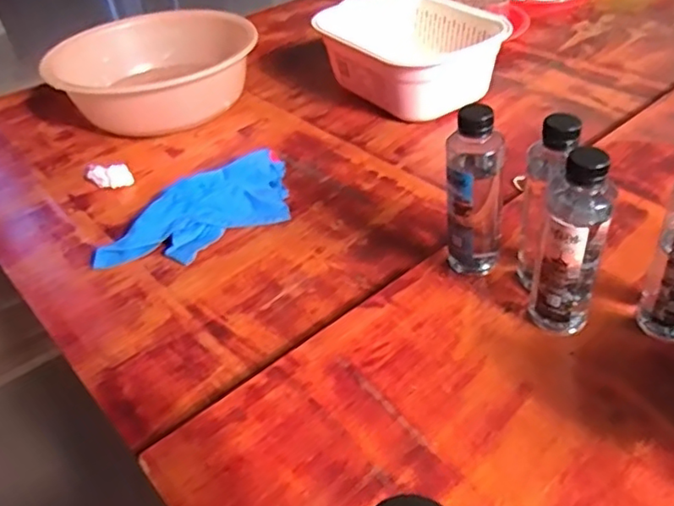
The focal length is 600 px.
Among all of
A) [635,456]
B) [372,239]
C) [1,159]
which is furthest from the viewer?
[1,159]

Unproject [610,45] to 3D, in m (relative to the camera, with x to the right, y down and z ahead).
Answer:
(0.499, -0.379, 1.071)

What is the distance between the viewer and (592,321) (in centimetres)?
55.5

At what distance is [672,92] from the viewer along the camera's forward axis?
2.868 ft

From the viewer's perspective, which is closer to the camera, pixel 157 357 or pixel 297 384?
pixel 297 384

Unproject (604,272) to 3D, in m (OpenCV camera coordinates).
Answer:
(0.274, 0.020, 0.603)

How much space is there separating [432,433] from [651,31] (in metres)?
0.979

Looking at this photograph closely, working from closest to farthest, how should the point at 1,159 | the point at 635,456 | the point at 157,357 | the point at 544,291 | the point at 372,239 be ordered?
the point at 635,456 < the point at 544,291 < the point at 157,357 < the point at 372,239 < the point at 1,159

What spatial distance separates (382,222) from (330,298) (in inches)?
5.51

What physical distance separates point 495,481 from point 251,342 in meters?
0.273

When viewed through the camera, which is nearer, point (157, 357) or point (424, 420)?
point (424, 420)

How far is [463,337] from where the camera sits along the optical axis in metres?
0.557

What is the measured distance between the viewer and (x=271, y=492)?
1.522 ft

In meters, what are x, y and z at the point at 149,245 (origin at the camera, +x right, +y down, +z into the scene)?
(-0.222, -0.009, 0.733)

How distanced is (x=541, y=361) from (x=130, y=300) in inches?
17.17

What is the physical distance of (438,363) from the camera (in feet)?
1.765

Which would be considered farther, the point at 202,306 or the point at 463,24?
the point at 463,24

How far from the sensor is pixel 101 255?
2.385 ft

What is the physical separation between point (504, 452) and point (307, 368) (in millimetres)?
187

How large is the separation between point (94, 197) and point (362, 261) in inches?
15.97

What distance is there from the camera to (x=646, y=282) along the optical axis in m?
0.578

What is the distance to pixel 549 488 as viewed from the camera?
43.7 cm

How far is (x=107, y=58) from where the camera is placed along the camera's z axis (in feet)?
3.542
